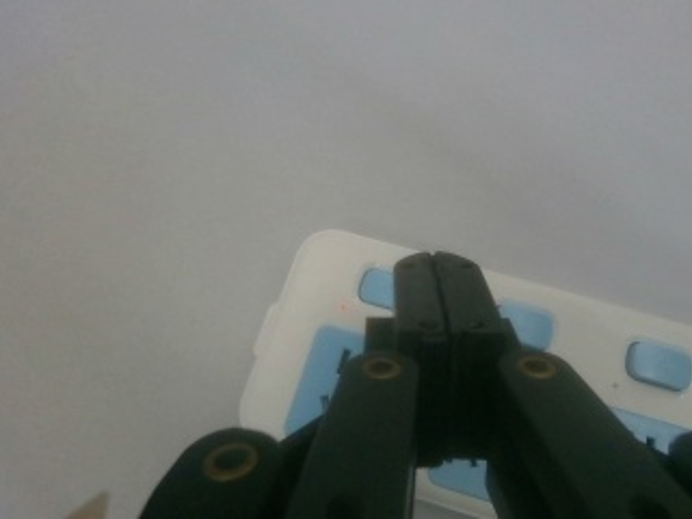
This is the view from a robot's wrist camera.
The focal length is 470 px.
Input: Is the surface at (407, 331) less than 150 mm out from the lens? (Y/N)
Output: Y
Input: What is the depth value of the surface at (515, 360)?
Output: about 2.9 in
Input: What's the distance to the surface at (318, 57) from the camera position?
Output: about 8.5 in
